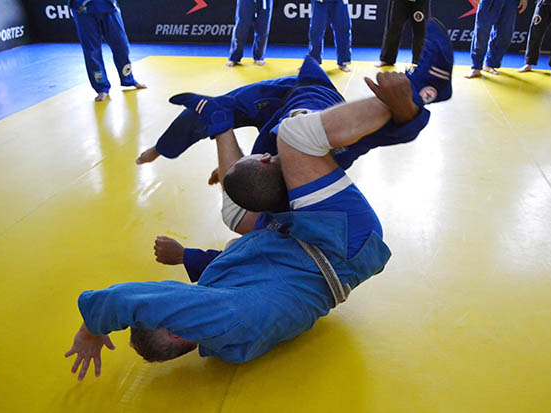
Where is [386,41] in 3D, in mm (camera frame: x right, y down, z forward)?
(1241, -1844, 5350)

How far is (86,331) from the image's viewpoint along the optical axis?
133cm

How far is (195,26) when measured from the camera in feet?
23.7

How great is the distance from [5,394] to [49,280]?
0.55 m

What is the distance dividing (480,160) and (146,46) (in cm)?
558

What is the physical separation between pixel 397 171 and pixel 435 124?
97 centimetres

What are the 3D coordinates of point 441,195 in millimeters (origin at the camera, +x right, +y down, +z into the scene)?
(847, -56, 2438)

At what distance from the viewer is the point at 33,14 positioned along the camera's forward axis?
7415 millimetres

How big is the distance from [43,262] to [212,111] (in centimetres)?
94

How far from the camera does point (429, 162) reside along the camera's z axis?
2.83 metres

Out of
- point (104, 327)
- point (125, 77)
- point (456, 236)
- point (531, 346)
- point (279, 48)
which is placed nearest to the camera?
point (104, 327)

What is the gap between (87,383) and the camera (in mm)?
1432

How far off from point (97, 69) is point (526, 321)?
3.96 m

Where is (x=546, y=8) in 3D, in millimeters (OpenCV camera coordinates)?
(2764, -2019, 4854)

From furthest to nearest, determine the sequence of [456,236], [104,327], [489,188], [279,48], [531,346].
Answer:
[279,48] → [489,188] → [456,236] → [531,346] → [104,327]

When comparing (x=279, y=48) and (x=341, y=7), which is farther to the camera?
(x=279, y=48)

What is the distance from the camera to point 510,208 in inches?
90.6

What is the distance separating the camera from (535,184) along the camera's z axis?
99.5 inches

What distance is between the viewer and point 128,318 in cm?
121

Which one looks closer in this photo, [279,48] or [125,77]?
[125,77]

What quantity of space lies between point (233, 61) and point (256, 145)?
4.07m

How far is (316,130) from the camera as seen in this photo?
1369mm
